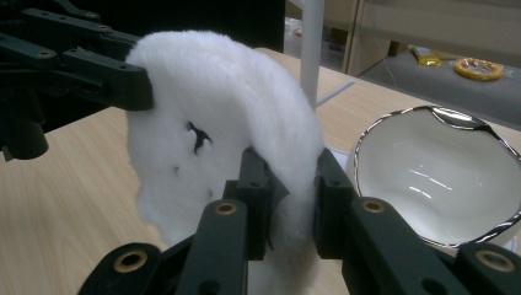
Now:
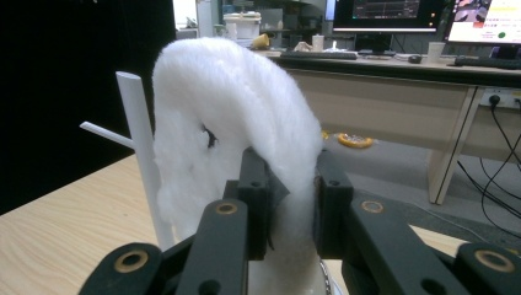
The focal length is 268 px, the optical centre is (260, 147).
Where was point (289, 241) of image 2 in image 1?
moved
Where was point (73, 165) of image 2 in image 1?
hidden
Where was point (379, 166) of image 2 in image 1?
[505, 104]
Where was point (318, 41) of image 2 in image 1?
out of view
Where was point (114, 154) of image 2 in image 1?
hidden
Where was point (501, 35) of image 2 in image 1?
out of view
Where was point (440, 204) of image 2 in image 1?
out of view
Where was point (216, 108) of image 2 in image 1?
moved
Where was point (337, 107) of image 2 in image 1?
[472, 22]
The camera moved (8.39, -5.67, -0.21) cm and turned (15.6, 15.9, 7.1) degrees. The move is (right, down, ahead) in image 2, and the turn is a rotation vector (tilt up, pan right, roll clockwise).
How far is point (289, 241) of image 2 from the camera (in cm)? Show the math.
Match in image 1: it moved, so can't triangulate
Depth: about 9.1 cm
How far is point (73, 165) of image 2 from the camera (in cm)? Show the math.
Match in image 1: hidden, so can't triangulate
Depth: about 103.0 cm
